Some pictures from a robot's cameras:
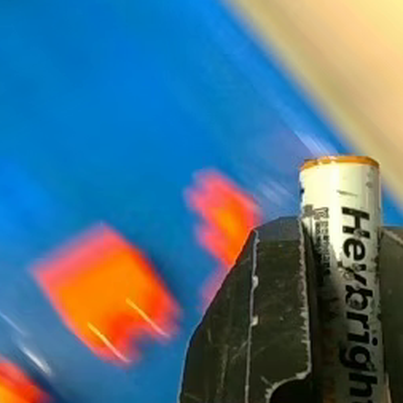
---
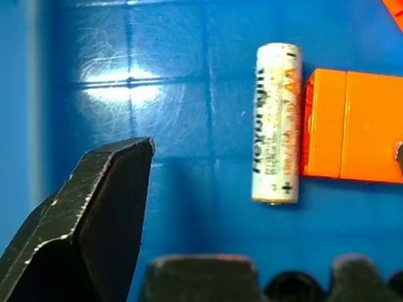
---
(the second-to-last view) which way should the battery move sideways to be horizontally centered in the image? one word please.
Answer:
left
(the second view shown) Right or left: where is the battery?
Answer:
right
